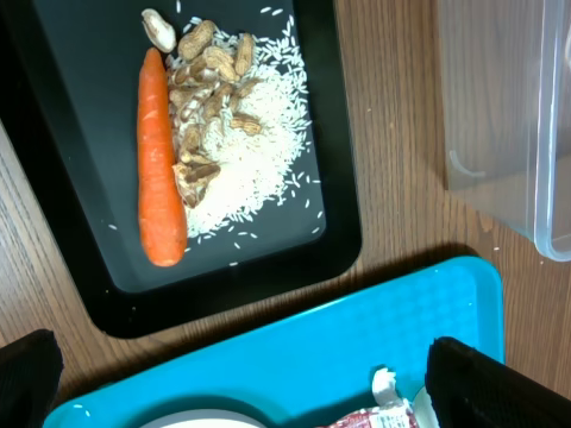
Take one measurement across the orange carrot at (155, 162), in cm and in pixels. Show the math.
Physical size ≈ 13.1 cm
Endpoints: (145, 55), (166, 266)
Size in the image = √((166 - 145)² + (266 - 55)²) = 212 px
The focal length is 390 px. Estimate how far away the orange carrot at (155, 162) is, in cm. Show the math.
Distance from the camera = focal length · physical size / size in the image = 390 · 13.1 / 212 = 24.1 cm
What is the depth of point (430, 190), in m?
0.311
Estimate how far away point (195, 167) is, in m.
0.242
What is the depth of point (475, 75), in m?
0.243
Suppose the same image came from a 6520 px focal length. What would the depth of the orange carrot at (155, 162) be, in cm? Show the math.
Distance from the camera = focal length · physical size / size in the image = 6520 · 13.1 / 212 = 402.9 cm
